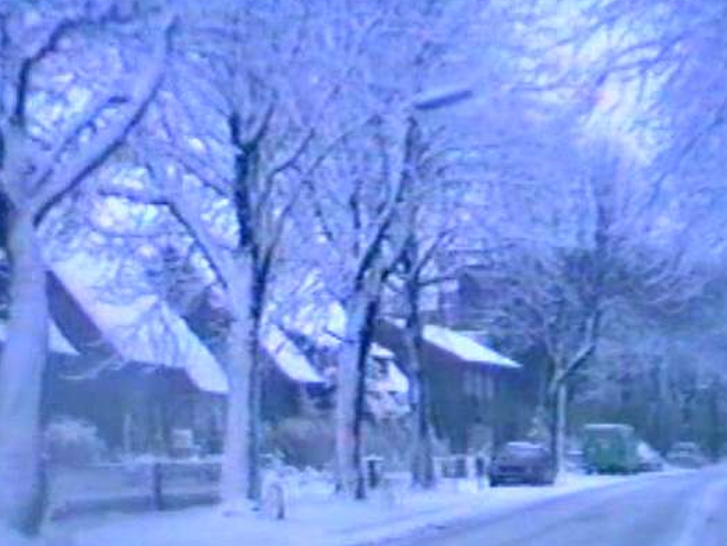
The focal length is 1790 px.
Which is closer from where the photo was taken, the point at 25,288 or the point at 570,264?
the point at 25,288

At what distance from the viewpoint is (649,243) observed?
1690 inches

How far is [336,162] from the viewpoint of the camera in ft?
120

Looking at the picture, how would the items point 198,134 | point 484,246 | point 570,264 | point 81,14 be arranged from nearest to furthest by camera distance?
point 81,14 < point 198,134 < point 484,246 < point 570,264

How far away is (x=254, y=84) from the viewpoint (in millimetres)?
28131

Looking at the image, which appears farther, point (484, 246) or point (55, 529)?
point (484, 246)

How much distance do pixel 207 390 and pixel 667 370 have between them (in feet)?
102

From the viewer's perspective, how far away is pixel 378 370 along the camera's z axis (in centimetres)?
6508

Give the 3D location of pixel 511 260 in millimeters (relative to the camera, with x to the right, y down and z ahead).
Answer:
(4224, -358, 51092)

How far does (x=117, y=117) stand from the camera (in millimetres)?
21364

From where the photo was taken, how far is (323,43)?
26368 millimetres

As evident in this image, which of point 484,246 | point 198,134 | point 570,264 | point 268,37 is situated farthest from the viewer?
point 570,264

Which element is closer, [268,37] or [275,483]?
[268,37]

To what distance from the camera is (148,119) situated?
27.7 meters

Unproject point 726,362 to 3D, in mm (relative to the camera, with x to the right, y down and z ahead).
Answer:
(13578, 3344, 66975)

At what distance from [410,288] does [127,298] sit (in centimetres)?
1042

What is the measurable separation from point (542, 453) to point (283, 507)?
92.8ft

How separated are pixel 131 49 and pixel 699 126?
284 inches

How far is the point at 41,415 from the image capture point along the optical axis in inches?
860

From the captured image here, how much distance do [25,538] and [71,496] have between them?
326 inches

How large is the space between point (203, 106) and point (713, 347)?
3903 centimetres

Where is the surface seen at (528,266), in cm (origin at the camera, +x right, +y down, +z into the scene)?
(512, -22, 5566)

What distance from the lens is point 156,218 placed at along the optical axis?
32.5 metres
